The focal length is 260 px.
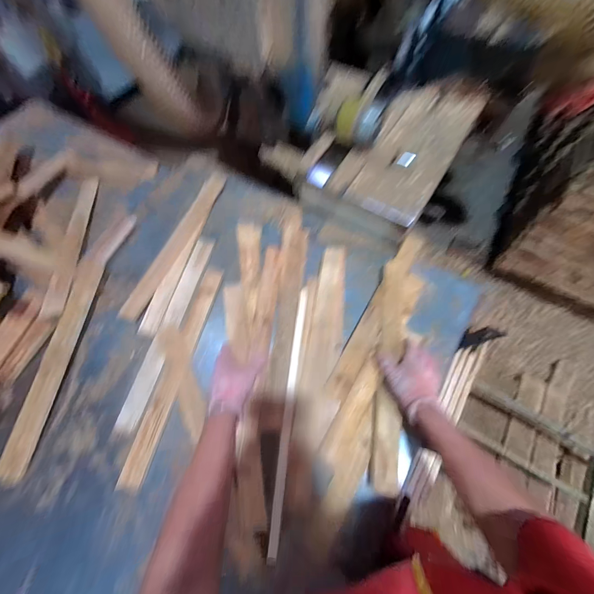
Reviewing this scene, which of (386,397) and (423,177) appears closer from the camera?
(386,397)

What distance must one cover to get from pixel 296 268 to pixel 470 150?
3.007ft

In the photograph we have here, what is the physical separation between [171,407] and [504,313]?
1.644m

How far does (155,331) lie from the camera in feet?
2.150

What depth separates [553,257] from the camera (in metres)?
1.208

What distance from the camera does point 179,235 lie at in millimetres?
762

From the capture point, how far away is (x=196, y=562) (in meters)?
0.320

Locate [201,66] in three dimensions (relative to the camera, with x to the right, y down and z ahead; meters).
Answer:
(-0.289, -0.701, 0.786)

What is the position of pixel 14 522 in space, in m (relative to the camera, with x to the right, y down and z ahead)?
(-0.579, 0.464, 0.532)

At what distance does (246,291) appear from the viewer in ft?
2.159

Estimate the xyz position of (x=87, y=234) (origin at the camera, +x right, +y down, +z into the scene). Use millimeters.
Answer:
(-637, -190, 790)

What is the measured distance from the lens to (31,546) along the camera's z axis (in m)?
0.516

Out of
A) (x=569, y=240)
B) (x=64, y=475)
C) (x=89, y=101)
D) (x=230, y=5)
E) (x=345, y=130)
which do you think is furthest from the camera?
(x=89, y=101)

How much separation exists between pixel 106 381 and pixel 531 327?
1895mm

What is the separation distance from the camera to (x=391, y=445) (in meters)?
0.512

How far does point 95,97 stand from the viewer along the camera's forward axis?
1705mm

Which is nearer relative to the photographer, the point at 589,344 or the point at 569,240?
the point at 569,240

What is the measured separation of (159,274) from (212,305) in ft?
0.598

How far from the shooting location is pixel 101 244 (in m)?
0.746

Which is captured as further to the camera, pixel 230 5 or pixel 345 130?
pixel 345 130

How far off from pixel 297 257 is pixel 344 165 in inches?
11.28

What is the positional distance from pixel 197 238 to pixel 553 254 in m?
1.543

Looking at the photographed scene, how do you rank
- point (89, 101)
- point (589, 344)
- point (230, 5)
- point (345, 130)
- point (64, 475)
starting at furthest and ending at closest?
point (89, 101) > point (589, 344) > point (345, 130) > point (64, 475) > point (230, 5)
